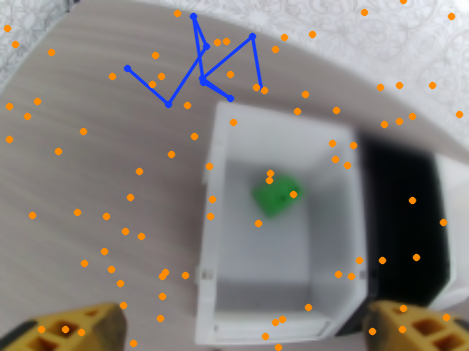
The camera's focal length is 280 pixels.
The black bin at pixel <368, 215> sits 6 inches from the gripper's fingertips.
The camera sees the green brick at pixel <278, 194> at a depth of 9 inches.
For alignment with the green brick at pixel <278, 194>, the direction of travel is right.
